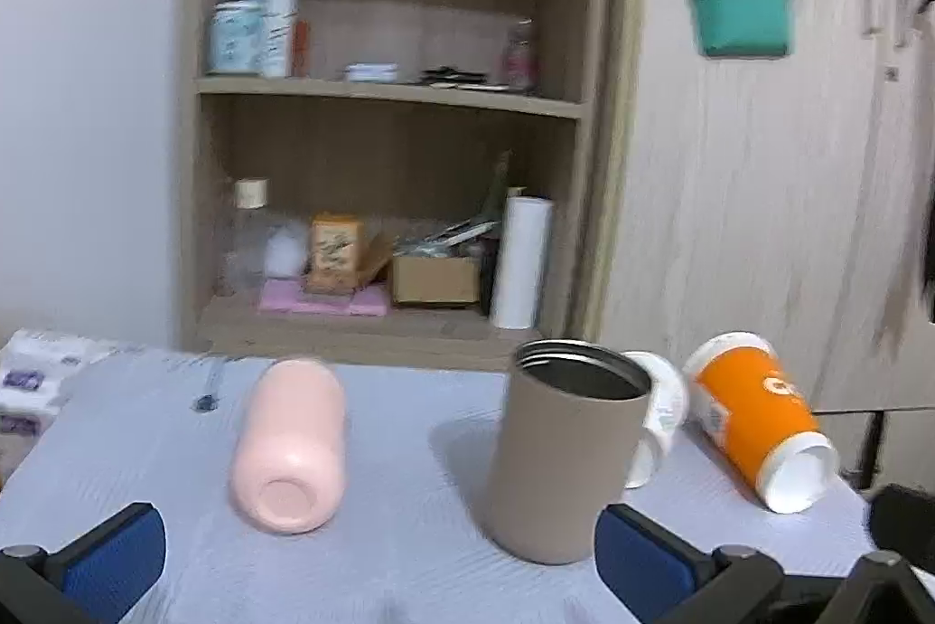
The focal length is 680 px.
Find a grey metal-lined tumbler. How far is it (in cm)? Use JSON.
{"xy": [577, 400], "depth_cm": 29.4}
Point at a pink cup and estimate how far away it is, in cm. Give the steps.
Pixel: (285, 481)
Edges: (238, 446), (343, 446)
Apparent size = 343 - 238 = 105 px
True size ≈ 5.5 cm
Depth = focal length · true size / apparent size = 680 · 5.5 / 105 = 35.6 cm
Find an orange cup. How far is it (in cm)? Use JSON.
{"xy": [748, 403], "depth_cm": 41.9}
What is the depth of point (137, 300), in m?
1.176
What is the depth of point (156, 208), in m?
1.113
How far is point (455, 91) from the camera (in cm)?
73.4
